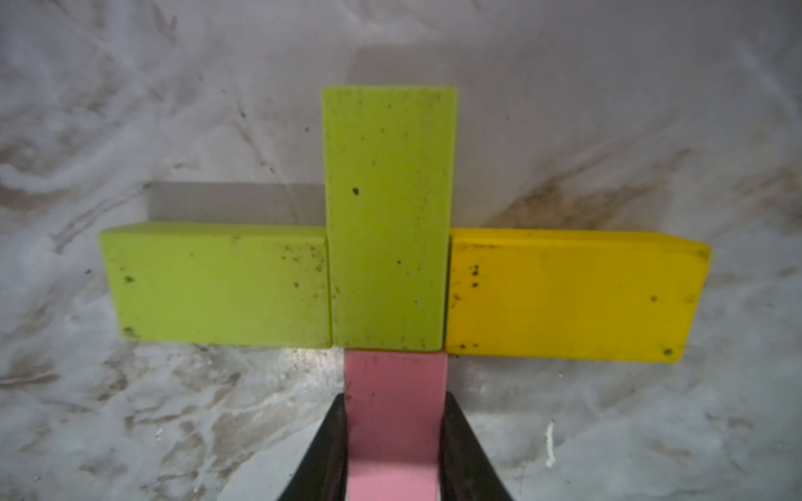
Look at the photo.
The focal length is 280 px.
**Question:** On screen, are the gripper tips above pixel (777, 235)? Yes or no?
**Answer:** No.

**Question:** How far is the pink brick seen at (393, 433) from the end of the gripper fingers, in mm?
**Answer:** I estimate 14 mm.

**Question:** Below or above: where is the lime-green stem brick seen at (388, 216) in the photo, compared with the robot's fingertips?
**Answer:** The lime-green stem brick seen at (388, 216) appears above the robot's fingertips in the photo.

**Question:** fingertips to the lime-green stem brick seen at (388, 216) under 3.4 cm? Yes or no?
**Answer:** No.

